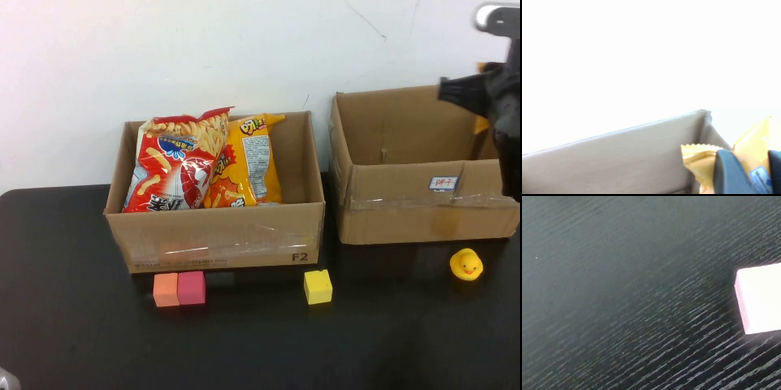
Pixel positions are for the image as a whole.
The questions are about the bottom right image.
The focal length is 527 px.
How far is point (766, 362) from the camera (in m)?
0.345
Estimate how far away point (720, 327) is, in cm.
35.8
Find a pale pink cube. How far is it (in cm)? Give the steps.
Position in the image: (769, 297)
Opposite edges: (764, 265), (776, 330)
Size in the image = √((776 − 764)² + (330 − 265)²) = 66 px
True size ≈ 4.2 cm
Distance = focal length × true size / size in the image = 527 × 4.2 / 66 = 33.5 cm
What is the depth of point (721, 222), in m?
0.391
